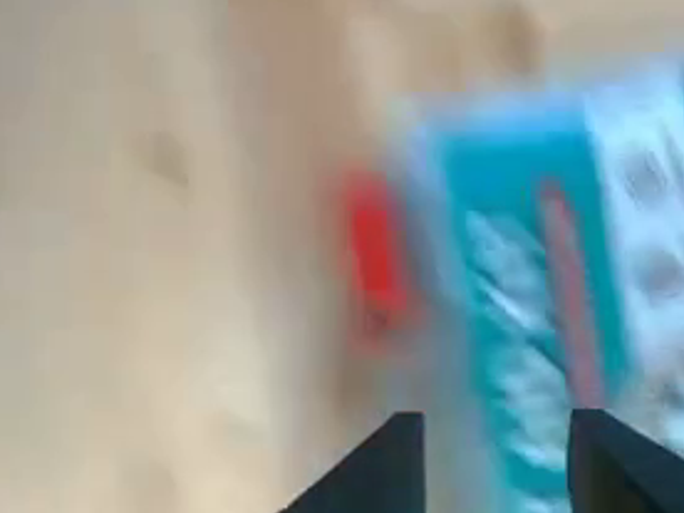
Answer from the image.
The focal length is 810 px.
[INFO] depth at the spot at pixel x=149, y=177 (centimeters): 22.0
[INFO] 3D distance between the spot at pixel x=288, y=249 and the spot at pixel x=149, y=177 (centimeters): 4.2
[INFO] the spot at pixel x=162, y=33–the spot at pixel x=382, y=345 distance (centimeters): 10.0
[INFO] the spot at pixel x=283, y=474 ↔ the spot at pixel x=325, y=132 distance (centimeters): 9.1
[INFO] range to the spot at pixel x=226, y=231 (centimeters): 21.7
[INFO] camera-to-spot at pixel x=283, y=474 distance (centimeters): 21.5
